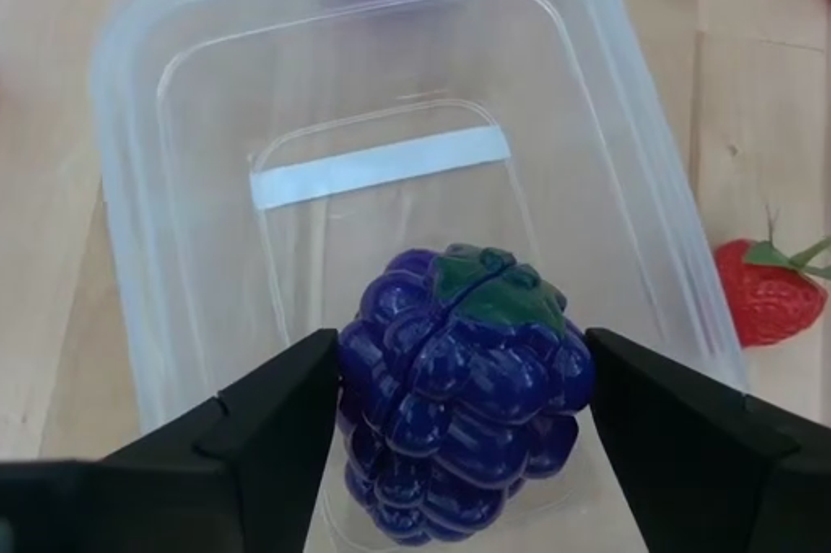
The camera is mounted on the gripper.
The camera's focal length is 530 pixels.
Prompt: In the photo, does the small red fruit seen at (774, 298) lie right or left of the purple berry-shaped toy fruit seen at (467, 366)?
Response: Right.

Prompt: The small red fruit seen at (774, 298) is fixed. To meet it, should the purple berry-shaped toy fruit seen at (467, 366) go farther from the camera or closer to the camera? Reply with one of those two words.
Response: Farther.

